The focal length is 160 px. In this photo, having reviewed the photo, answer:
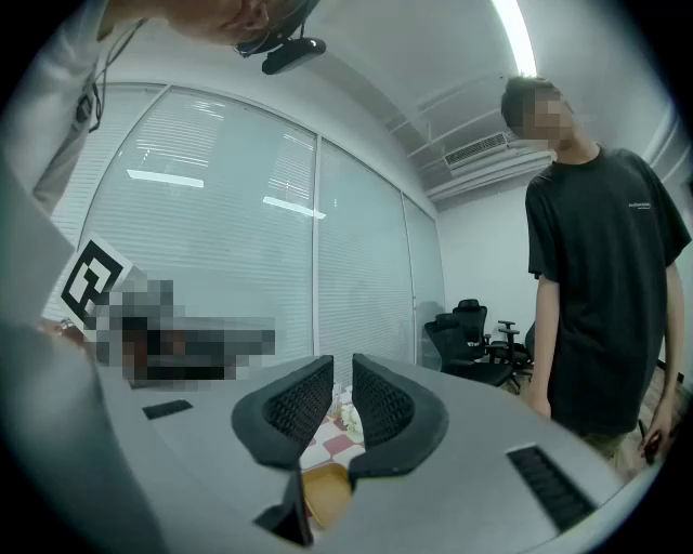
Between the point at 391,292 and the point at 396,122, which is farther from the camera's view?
the point at 396,122

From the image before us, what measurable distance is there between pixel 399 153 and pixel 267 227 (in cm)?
212.0

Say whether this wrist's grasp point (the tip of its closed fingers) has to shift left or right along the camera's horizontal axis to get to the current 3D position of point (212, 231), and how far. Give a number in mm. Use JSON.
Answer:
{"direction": "left", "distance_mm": 529}

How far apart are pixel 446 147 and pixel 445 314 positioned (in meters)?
2.41

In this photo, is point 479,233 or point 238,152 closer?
point 238,152

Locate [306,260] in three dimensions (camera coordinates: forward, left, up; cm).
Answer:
(81.2, 19.3, 5.7)

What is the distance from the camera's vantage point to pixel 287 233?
0.76 m

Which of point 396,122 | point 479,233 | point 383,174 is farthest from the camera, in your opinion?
point 479,233

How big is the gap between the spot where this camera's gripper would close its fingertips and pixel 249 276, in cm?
65.3

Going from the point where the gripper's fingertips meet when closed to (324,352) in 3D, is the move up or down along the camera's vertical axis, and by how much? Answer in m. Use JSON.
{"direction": "down", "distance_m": 0.365}

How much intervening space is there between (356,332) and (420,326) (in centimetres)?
92.4

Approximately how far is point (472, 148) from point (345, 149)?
1.72 meters

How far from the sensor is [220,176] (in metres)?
0.57

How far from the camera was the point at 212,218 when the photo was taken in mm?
546

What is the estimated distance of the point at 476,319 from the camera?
1.81m

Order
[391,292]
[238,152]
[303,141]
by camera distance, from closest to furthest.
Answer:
[238,152], [303,141], [391,292]

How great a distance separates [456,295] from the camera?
84.30 inches

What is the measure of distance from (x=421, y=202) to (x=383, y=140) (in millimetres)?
958

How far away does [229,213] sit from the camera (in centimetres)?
59.2

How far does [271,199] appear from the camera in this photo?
725mm

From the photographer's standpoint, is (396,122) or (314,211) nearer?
(314,211)

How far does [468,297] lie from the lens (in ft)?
6.64

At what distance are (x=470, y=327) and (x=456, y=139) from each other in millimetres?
2694

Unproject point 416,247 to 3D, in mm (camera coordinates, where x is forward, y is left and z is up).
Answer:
(1689, -781, 266)

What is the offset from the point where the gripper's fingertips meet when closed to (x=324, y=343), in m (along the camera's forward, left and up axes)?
(0.688, 0.100, -0.319)

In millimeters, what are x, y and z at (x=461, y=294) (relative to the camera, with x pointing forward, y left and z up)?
(2090, -1721, -346)

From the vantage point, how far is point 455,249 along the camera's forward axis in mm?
2219
